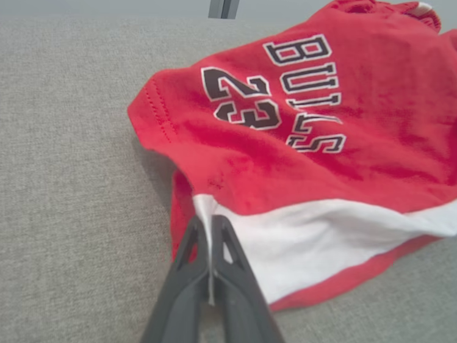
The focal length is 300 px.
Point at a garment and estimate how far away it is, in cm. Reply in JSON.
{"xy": [326, 129], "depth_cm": 14.0}
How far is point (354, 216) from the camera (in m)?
0.123
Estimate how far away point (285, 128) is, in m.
0.141
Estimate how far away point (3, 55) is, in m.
0.204
